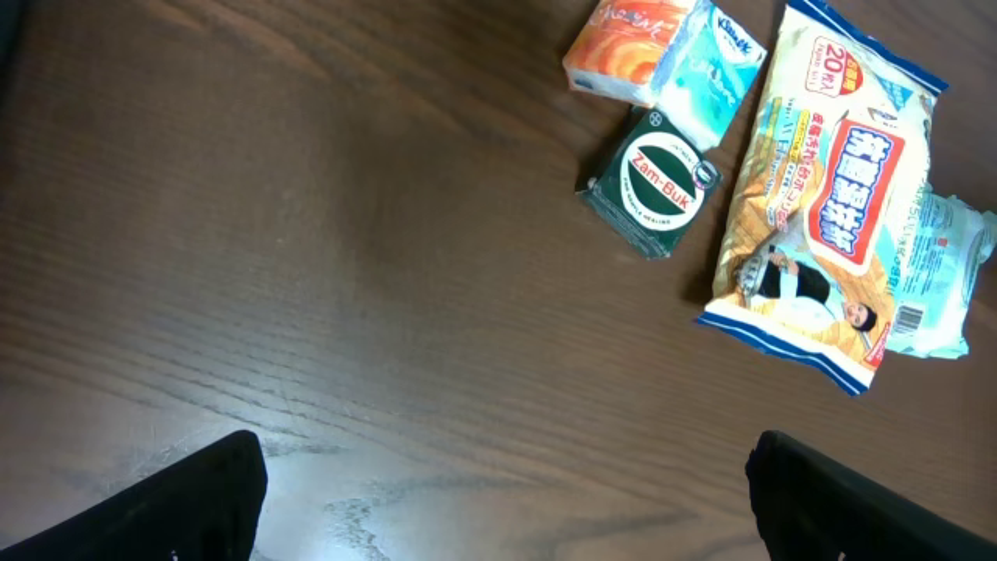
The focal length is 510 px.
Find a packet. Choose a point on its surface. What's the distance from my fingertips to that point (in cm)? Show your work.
Where the fingertips would meet: pixel (496, 460), depth ~ 9.5 cm
Packet: pixel (829, 192), depth ~ 30.1 cm
Ahead = object depth - fingertip depth = 30.1 - 9.5 = 20.6 cm
Right of the fingertips ~ 19.8 cm
Down from the fingertips ~ -8.7 cm
Total distance = sqrt(ahead**2 + right**2 + down**2) = sqrt(20.6**2 + 19.8**2 + (-8.7)**2) = 29.9 cm
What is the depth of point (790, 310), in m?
0.280
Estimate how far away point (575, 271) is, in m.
0.295
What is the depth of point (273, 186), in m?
0.252
